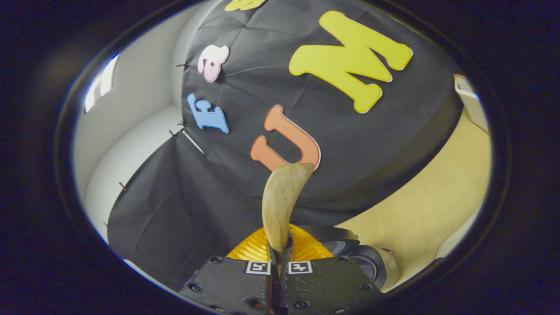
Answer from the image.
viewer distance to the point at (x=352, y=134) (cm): 46.1
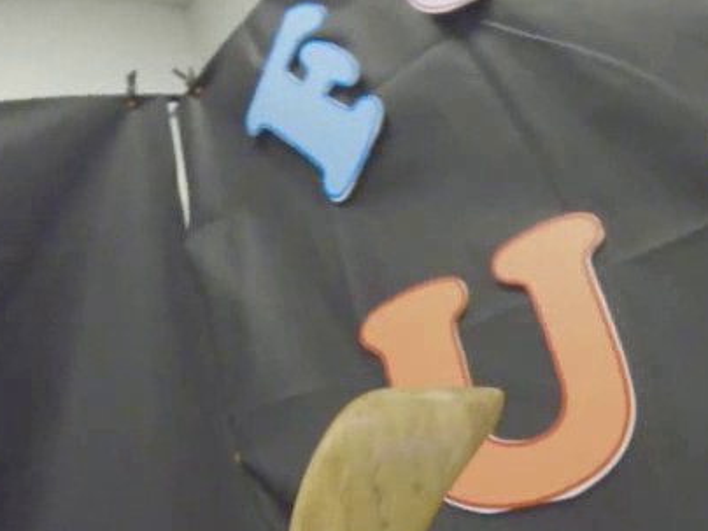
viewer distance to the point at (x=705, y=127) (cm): 51.1
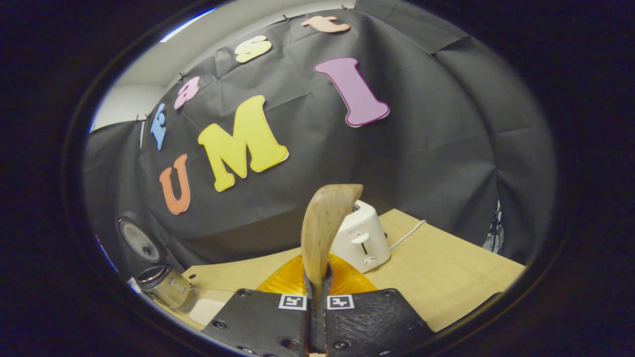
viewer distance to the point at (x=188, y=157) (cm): 60.6
